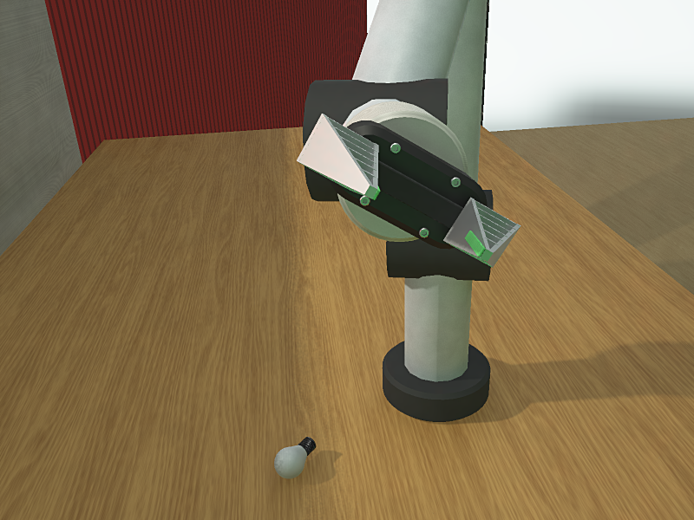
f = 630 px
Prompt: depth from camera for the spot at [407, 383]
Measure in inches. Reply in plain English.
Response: Measured from the camera, the spot at [407, 383] is 24.7 in away.

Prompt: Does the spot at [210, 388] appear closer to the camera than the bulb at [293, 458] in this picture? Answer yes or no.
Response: no

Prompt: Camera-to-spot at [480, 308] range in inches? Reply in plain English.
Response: Along the camera's viewing axis, the spot at [480, 308] is 32.3 in out.

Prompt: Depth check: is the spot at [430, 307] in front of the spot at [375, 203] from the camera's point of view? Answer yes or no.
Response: no

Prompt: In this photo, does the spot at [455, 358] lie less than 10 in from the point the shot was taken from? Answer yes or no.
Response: no

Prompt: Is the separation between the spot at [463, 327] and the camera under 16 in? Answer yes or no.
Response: no

